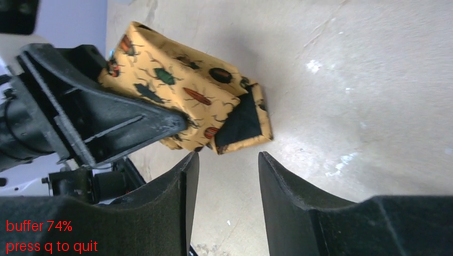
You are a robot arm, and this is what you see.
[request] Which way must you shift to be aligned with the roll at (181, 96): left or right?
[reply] From the hand's current position, the roll at (181, 96) is to the left.
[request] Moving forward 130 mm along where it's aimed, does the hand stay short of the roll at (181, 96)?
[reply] no
